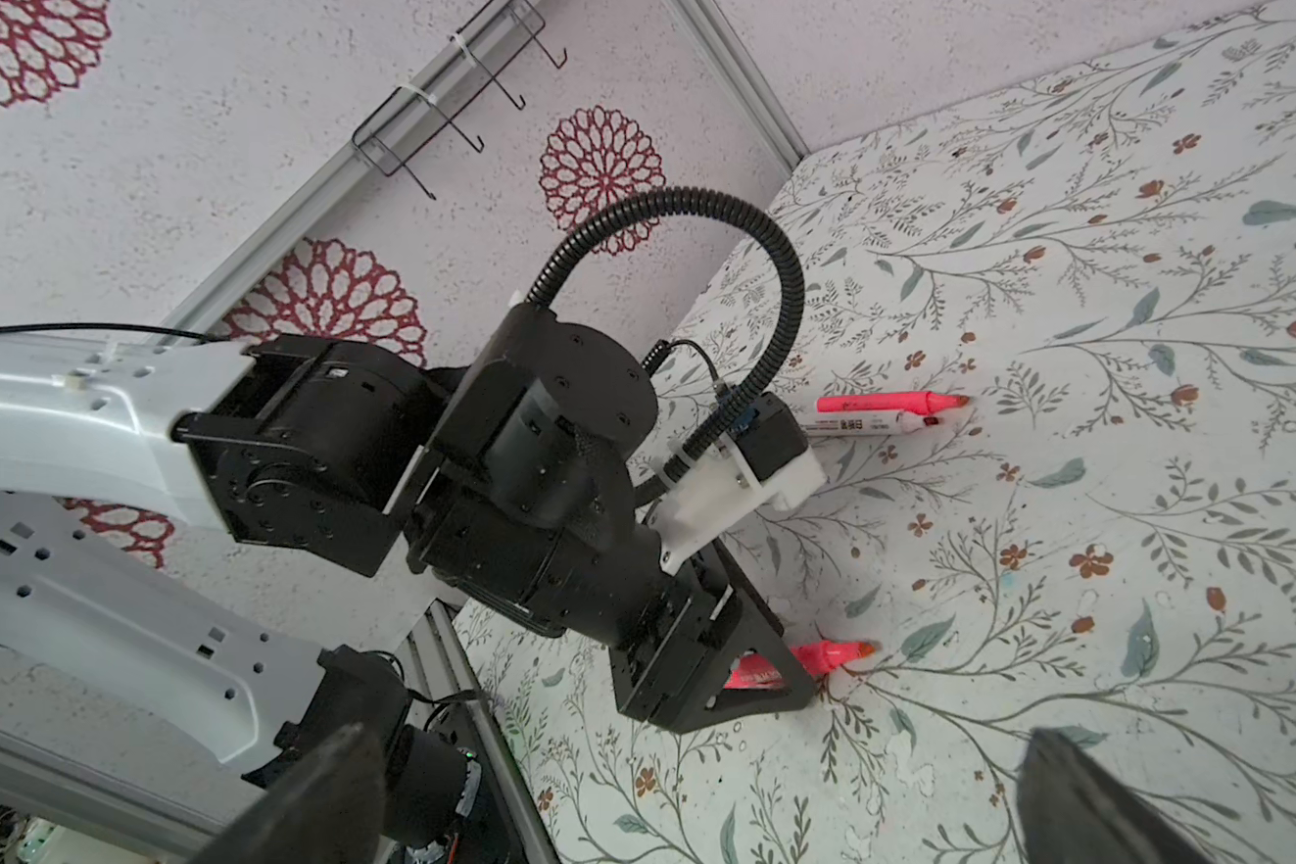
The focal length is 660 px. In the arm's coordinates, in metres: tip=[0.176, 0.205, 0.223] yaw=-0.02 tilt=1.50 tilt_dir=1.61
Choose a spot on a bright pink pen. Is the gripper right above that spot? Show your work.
Bright pink pen: pixel (921, 403)
Going straight down, the gripper lands: below the image
Gap right in the image ≈ 0.023 m
Gap up in the image ≈ 0.298 m
Image right, in the arm's axes = (cos(yaw), sin(yaw)) = (cos(-0.02), sin(-0.02)) = (1.000, -0.020)
Image up, in the arm's axes = (-sin(yaw), cos(yaw)) = (0.020, 1.000)
Move = gap right * image right + gap up * image up = 0.023 * (1.000, -0.020) + 0.298 * (0.020, 1.000) = (0.029, 0.298) m
Target = tip + move = (0.176, 0.205) + (0.029, 0.298) = (0.205, 0.503) m
Distance to move = sqrt(0.029^2 + 0.298^2) = 0.299 m
Lined up (within 0.02 m)? 0.299 >= 0.02, so no
